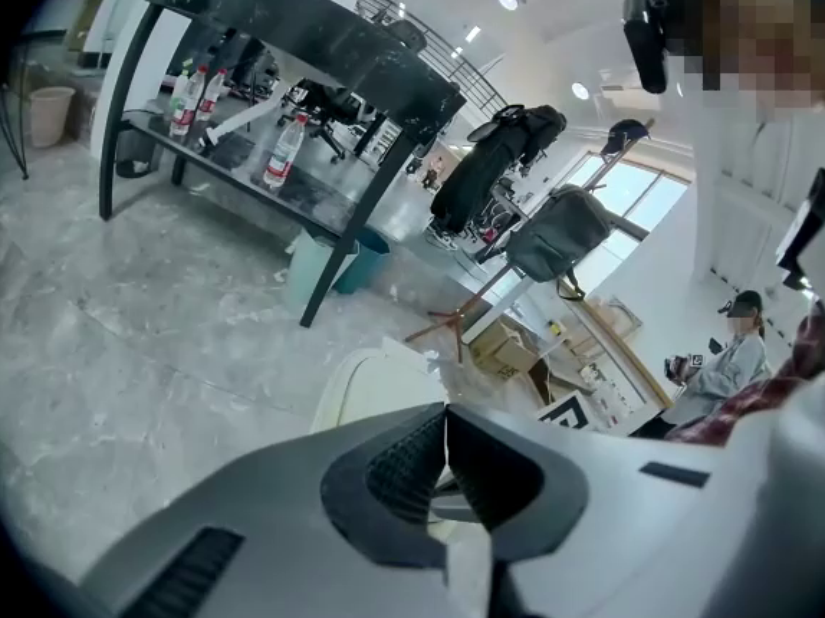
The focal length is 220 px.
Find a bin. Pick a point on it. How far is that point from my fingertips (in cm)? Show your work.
Where the fingertips would meet: at (459, 396), depth: about 11.0 cm
Bin: at (370, 259), depth: about 89.9 cm
Ahead = object depth - fingertip depth = 89.9 - 11.0 = 78.9 cm
Right of the fingertips: about -32.9 cm
Down from the fingertips: about -21.9 cm
Total distance = sqrt(ahead^2 + right^2 + down^2) = sqrt(78.9^2 + (-32.9)^2 + (-21.9)^2) = 88.2 cm
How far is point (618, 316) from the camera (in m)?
3.10
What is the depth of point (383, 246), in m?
1.03
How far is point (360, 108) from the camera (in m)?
1.21
